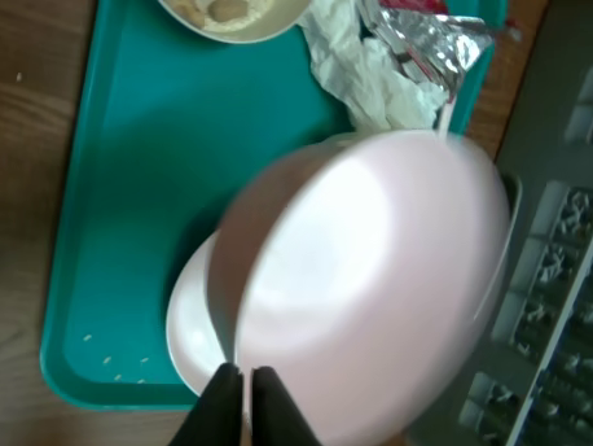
the teal tray located at <201, 108> offset from fingertips along pointing direction - 230 mm
the teal tray located at <201, 108> in-plane gripper correction - left by 32 mm, up by 22 mm
the white bowl located at <244, 34> depth along approach from the fingertips - 224 mm
vertical aim offset for the white bowl located at <244, 34>, gripper frame - up by 69 mm
